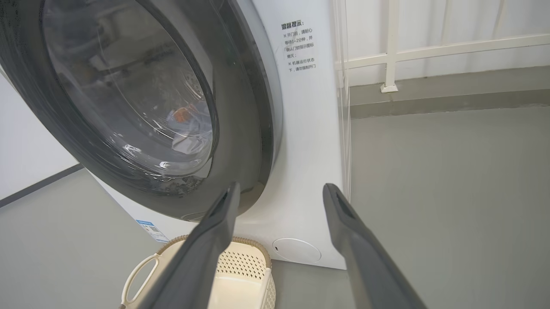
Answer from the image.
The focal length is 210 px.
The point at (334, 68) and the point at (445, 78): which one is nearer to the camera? the point at (334, 68)
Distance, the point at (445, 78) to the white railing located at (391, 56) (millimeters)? 316 millimetres
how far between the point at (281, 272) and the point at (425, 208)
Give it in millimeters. 397 millimetres
